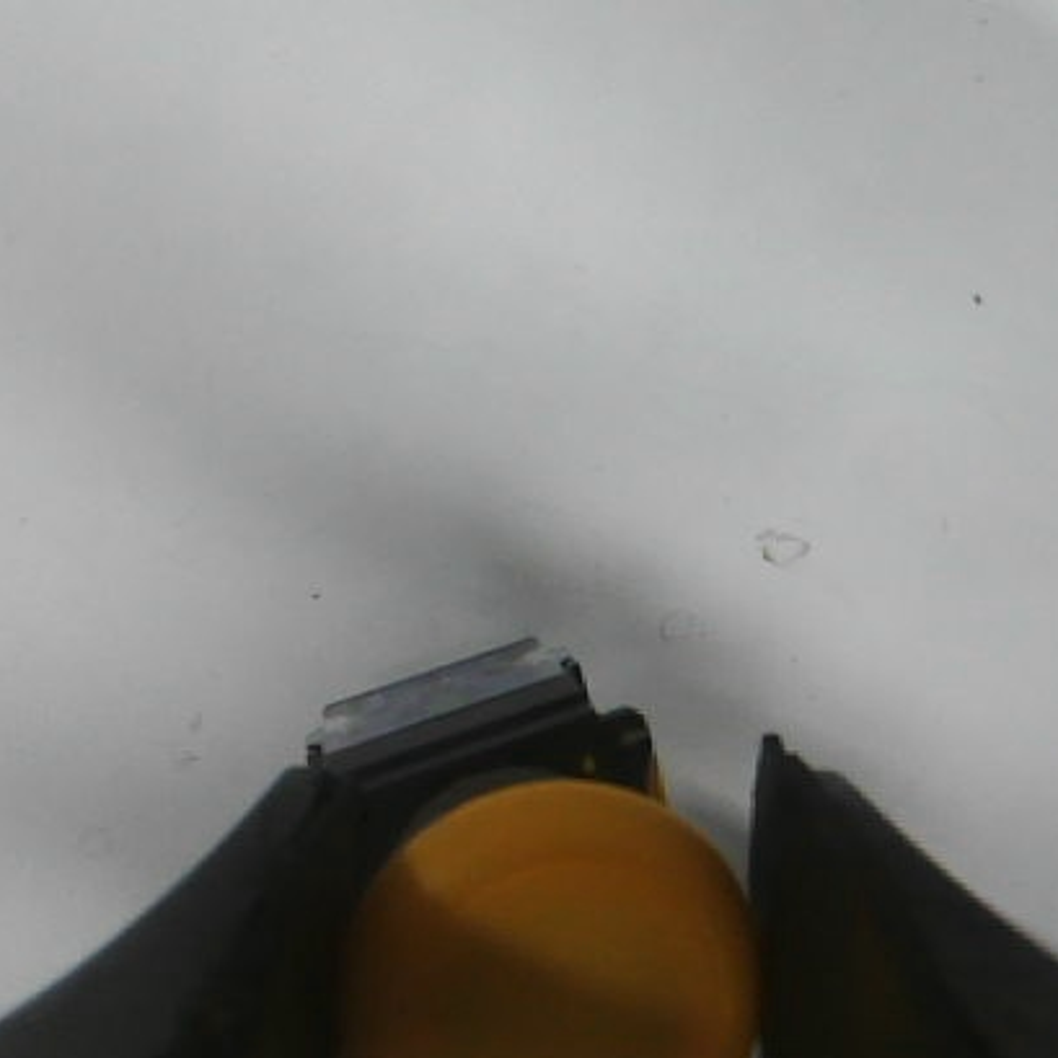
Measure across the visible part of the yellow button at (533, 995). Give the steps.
Physical size ≈ 3.5 cm
Edge pixels: (345, 995), (754, 995)
Size in pixels = 754 - 345 = 409 px
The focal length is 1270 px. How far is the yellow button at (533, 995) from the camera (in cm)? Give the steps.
Depth = focal length · physical size / size in pixels = 1270 · 3.5 / 409 = 10.9 cm
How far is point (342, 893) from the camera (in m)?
0.117
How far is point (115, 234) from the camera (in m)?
0.204
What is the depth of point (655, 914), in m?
0.107
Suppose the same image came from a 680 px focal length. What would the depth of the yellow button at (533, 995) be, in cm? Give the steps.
Depth = focal length · physical size / size in pixels = 680 · 3.5 / 409 = 5.8 cm
